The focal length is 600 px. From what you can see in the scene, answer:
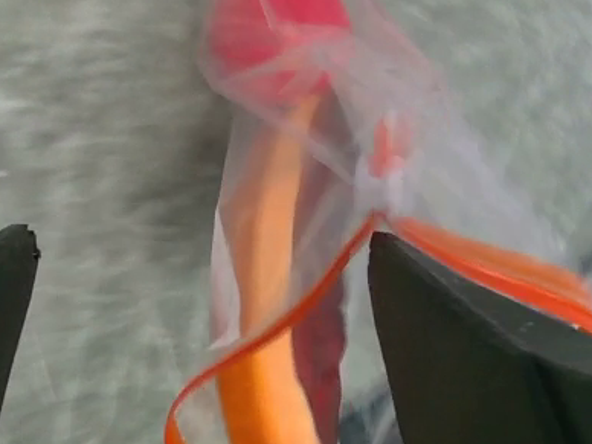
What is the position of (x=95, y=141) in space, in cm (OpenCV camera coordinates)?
(-11.6, -4.7, 33.5)

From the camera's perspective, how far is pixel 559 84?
1.861ft

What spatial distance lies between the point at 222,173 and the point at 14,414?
0.631 feet

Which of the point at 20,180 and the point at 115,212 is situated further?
the point at 115,212

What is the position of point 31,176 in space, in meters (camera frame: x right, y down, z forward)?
(-0.148, -0.025, 0.319)

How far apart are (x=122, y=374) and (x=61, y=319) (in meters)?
0.06

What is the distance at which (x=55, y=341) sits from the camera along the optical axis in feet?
1.14

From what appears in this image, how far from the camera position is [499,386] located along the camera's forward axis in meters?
0.08

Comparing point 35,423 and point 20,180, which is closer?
point 20,180

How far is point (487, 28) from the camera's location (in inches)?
19.57

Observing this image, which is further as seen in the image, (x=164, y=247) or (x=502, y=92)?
(x=502, y=92)

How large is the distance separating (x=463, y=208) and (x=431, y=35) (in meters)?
0.15

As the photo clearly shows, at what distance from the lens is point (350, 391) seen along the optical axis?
497 mm

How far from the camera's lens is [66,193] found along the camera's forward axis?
13.08 inches

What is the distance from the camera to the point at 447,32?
0.47 meters

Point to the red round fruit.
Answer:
[276,23]

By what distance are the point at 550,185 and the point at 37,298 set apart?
471 millimetres

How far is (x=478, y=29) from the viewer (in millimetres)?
492
